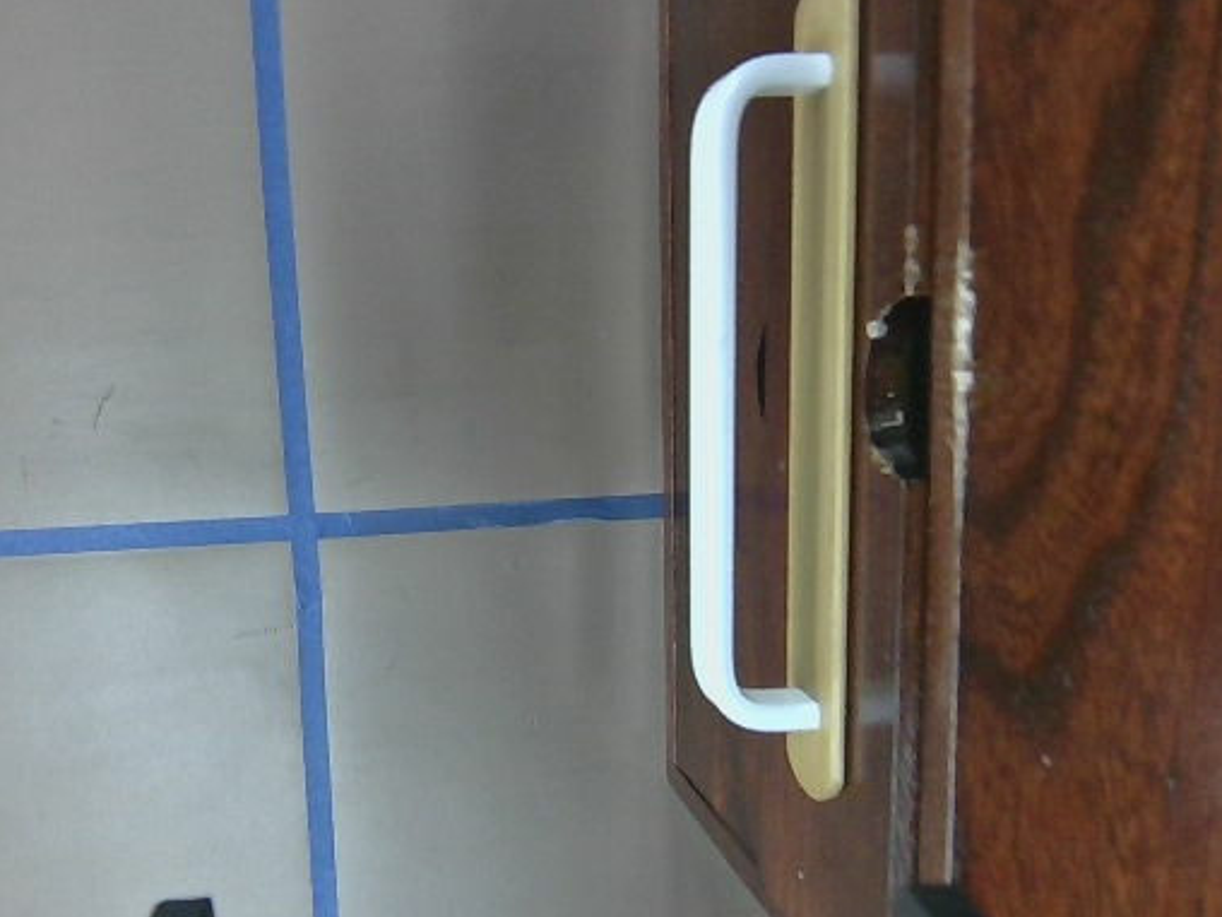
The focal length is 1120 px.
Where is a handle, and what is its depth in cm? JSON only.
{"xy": [819, 73], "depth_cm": 26.5}
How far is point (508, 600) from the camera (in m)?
0.447
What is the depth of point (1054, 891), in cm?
25.6
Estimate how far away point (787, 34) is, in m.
0.296
